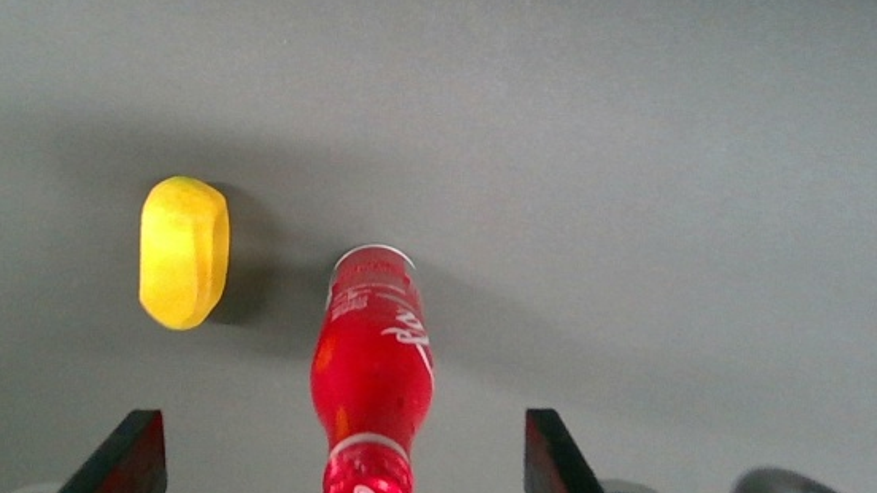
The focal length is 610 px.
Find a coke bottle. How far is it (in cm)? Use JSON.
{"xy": [372, 390], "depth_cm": 21.2}
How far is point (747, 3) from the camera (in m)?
0.314
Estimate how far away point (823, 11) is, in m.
0.315
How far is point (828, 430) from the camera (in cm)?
37.6
